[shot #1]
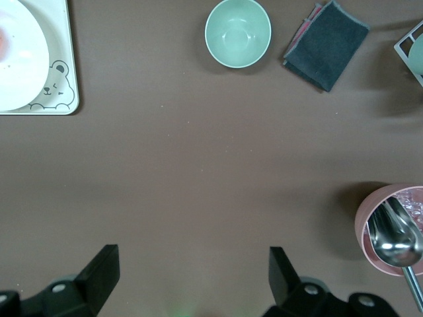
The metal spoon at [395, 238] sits 537 millimeters from the camera.
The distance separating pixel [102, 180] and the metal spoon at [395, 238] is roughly 655 millimeters.
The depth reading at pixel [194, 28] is 509 millimeters.
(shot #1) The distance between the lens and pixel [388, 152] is 556 millimeters.
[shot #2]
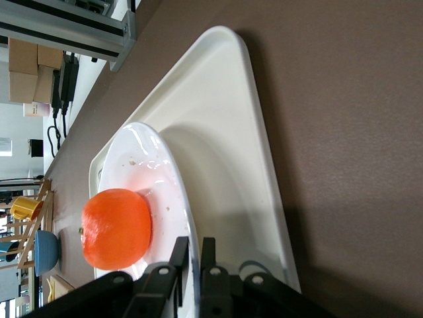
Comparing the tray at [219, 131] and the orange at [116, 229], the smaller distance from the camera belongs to the tray.
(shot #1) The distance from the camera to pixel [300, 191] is 583 millimeters.
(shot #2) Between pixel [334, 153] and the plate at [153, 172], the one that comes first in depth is pixel [334, 153].
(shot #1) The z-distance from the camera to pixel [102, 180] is 589 millimeters.
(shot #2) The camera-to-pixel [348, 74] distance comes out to 114 millimeters.
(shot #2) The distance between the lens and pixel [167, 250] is 222 millimeters.
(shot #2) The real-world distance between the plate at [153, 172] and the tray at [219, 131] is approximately 83 millimeters.
